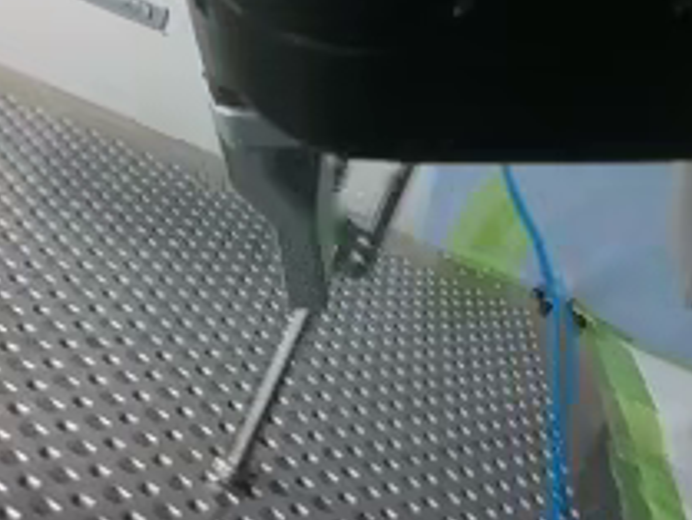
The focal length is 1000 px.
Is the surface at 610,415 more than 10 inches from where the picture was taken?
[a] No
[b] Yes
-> b
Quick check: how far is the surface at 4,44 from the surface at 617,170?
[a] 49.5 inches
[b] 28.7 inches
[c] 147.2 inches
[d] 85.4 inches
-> b
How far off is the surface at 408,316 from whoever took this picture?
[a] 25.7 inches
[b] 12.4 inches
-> a
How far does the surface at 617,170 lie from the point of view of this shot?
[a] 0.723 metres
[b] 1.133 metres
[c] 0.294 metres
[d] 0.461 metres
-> b
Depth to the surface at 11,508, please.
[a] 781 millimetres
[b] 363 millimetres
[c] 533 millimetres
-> b
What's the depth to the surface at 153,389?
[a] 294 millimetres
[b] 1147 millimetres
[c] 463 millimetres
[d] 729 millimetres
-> c
